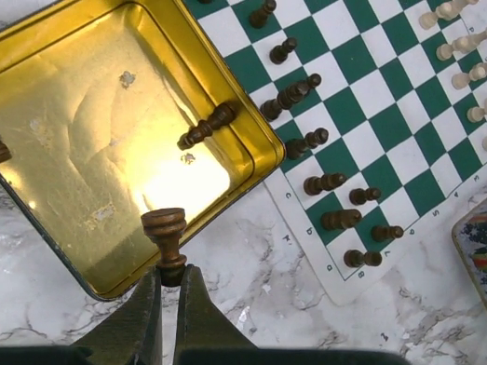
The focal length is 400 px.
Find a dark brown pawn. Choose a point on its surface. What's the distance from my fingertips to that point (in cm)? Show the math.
Where the fingertips would meet: at (174, 275), depth: about 14.9 cm
Dark brown pawn: at (362, 196), depth: about 36.4 cm
Ahead = object depth - fingertip depth = 36.4 - 14.9 = 21.5 cm
Right of the fingertips: about 15.9 cm
Down from the fingertips: about -4.5 cm
Distance = sqrt(ahead^2 + right^2 + down^2) = sqrt(21.5^2 + 15.9^2 + (-4.5)^2) = 27.1 cm
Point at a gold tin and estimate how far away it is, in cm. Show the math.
Position in the image: (96, 79)
Edges: (10, 194), (207, 38)
Apparent size = sqrt((207 - 10)^2 + (194 - 38)^2) = 251 px
Actual size: about 17.5 cm
Depth = focal length * actual size / apparent size = 400 * 17.5 / 251 = 27.9 cm
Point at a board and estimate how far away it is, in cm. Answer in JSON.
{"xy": [389, 107], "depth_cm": 39.6}
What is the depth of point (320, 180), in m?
0.339
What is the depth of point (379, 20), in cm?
40.0
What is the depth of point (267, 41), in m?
0.356
